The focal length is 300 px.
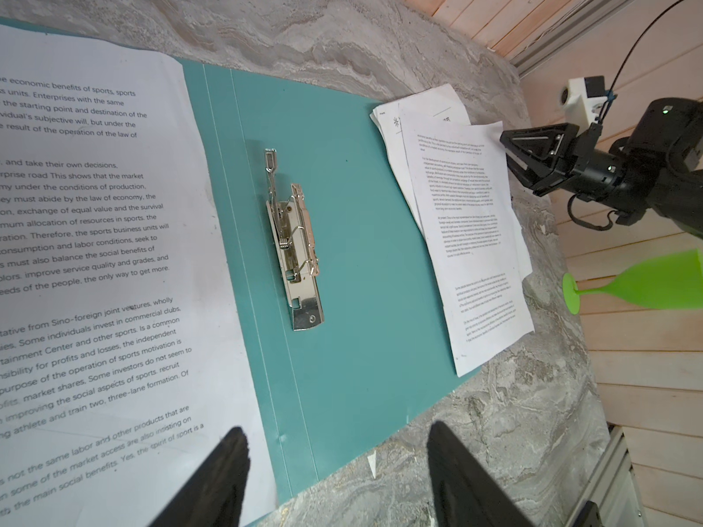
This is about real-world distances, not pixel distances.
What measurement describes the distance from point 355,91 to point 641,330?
657 mm

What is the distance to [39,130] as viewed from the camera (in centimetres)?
16.1

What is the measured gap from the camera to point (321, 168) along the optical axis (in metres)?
0.275

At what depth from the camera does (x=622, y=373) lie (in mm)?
600

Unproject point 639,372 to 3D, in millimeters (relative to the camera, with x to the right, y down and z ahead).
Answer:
(546, 194, 582)

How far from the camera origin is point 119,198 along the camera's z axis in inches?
6.96

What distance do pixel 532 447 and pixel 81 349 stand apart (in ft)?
1.656

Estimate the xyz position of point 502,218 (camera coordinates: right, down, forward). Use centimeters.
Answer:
(23.2, -6.5, 47.0)

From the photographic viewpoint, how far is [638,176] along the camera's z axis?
40.3cm

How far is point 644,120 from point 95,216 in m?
0.595

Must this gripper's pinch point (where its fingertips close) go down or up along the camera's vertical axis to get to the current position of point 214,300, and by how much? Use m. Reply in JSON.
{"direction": "up", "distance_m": 0.030}

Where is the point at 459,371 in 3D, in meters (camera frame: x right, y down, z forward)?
(0.119, 0.113, 0.330)

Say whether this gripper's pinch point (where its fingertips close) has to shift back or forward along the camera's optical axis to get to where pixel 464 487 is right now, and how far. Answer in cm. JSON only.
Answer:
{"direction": "back", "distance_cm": 2.5}

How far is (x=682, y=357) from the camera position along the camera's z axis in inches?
21.22

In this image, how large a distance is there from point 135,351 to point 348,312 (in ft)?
0.516

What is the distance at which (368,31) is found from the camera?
1.180 ft

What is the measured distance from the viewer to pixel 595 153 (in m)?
0.409

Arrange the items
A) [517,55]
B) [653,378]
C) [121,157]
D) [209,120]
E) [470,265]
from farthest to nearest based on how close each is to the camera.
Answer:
[517,55] → [653,378] → [470,265] → [209,120] → [121,157]

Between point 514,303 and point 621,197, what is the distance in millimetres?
184

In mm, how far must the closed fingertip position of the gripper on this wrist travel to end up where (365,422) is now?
174

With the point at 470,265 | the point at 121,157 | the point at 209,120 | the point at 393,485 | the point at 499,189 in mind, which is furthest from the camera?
the point at 499,189

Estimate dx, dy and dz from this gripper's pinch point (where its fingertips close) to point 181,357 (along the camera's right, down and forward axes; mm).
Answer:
(-103, 2, 88)

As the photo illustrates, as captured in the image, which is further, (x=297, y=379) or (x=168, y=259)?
(x=297, y=379)

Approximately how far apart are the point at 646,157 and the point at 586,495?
474mm

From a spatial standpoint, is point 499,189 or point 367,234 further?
point 499,189

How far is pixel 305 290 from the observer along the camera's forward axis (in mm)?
237
